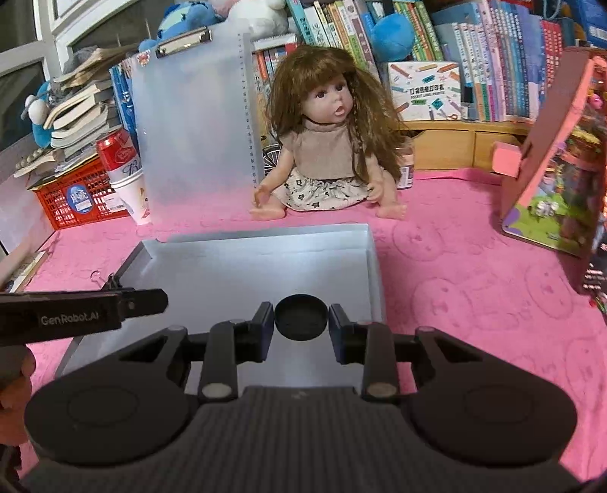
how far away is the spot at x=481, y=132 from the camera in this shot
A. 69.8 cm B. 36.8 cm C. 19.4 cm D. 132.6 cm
B. 36.8 cm
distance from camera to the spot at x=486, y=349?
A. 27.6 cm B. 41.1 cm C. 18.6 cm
C. 18.6 cm
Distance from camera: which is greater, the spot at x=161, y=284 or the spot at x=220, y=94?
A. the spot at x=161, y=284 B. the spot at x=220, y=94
B. the spot at x=220, y=94
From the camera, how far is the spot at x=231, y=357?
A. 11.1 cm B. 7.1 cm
B. 7.1 cm
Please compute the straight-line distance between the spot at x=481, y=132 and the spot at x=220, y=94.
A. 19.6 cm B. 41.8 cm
B. 41.8 cm
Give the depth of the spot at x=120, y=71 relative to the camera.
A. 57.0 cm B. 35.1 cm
B. 35.1 cm
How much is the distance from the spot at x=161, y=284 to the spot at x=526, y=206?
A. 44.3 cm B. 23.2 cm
A. 44.3 cm
